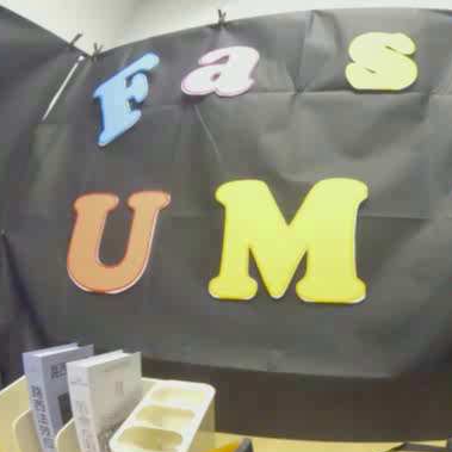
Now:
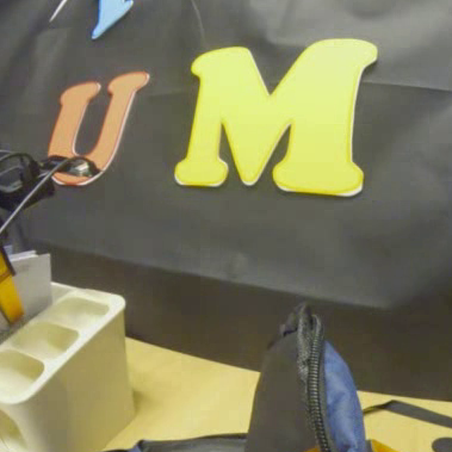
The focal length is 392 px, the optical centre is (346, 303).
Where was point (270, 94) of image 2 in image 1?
[287, 225]
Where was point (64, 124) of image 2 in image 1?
[83, 232]
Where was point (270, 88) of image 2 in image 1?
[287, 220]
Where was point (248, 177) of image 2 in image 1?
[275, 291]
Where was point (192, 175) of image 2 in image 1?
[226, 290]
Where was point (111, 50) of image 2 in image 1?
[123, 161]
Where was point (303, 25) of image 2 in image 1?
[307, 163]
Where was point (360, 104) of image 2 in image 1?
[358, 233]
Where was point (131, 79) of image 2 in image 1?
[152, 197]
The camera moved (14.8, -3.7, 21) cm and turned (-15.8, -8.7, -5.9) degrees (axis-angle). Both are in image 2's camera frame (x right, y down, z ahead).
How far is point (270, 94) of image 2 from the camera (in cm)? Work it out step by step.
Same point in image 1: (287, 225)
Lens distortion: too large to triangulate
Estimated depth ≈ 55.6 cm
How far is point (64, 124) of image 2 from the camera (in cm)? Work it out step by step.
Same point in image 1: (83, 232)
Lens distortion: too large to triangulate
Estimated depth ≈ 65.4 cm
